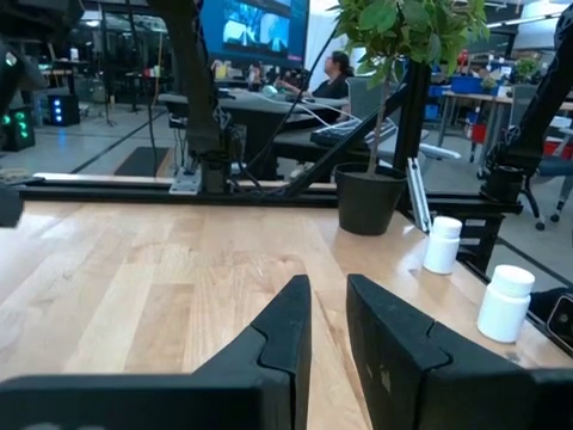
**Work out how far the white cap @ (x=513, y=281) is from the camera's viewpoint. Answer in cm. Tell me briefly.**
Seen from the camera, the white cap @ (x=513, y=281) lies at a depth of 37.6 cm.

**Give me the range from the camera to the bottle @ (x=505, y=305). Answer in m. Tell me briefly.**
The bottle @ (x=505, y=305) is at a depth of 0.383 m.

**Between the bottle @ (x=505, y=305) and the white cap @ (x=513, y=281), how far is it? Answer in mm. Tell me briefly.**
The vector from the white cap @ (x=513, y=281) to the bottle @ (x=505, y=305) has a length of 26 mm.

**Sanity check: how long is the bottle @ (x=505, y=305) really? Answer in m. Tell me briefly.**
The longest visible dimension of the bottle @ (x=505, y=305) is 0.080 m.

